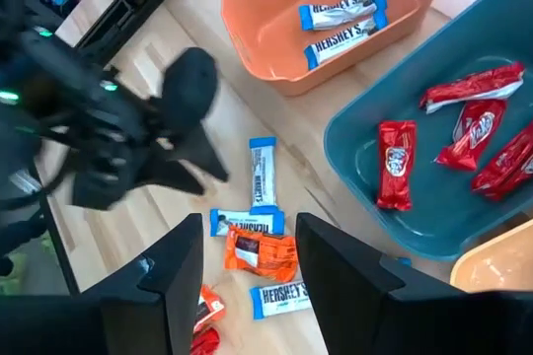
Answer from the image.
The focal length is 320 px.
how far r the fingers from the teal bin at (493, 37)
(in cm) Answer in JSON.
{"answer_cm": 32.0}
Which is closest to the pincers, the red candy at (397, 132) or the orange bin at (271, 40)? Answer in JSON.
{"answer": "red candy"}
